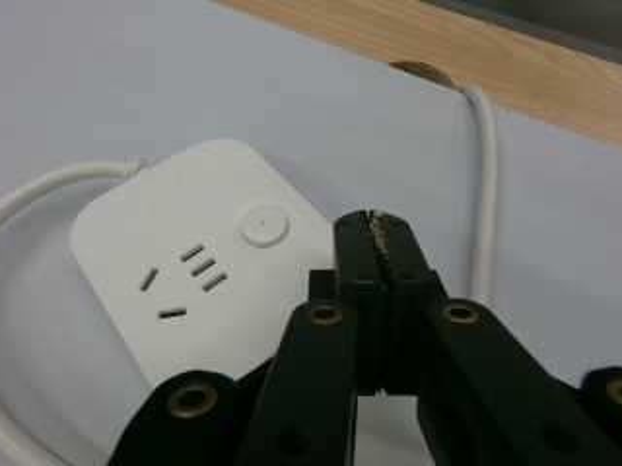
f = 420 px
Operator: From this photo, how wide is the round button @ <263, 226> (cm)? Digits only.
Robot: 1.4
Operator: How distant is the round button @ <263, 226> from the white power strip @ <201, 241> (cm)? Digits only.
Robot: 2.0
